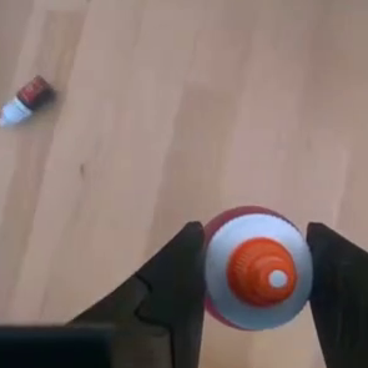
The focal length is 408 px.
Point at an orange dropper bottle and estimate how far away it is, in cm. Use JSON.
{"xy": [256, 269], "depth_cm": 8.3}
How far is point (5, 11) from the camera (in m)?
0.326
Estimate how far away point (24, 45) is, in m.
0.323
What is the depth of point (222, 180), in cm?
30.9
